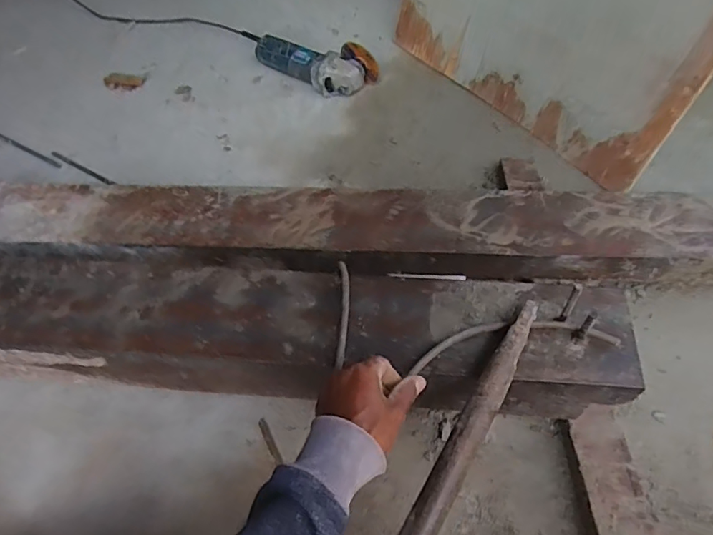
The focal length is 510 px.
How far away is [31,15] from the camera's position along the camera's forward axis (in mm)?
1239

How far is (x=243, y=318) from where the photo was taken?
0.58 m

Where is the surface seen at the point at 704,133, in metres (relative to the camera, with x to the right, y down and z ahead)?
(0.611, -0.236, 0.891)

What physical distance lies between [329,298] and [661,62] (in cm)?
58.7

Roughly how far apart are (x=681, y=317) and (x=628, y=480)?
27.0cm

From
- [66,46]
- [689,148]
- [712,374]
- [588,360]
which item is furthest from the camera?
[66,46]

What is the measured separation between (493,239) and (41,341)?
562 millimetres

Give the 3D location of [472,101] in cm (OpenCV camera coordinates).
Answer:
(22.4, -32.3, 98.4)

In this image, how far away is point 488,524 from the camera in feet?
1.88

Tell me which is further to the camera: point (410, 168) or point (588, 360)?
point (410, 168)

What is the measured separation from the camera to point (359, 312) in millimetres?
568

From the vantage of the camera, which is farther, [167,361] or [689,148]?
[689,148]

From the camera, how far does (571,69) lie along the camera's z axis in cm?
83.2

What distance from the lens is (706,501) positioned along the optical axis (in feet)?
1.88

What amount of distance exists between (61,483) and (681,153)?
3.438ft

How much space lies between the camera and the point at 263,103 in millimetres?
1016

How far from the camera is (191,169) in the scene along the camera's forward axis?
941mm

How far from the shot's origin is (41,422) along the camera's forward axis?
651mm

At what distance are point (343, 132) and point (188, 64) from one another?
413 mm

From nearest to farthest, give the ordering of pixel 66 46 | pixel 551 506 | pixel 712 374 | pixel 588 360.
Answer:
pixel 588 360 → pixel 551 506 → pixel 712 374 → pixel 66 46

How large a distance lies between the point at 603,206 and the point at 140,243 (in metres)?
0.65

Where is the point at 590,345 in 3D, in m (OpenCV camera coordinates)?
(0.245, 0.081, 0.529)

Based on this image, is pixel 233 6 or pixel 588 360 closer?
pixel 588 360
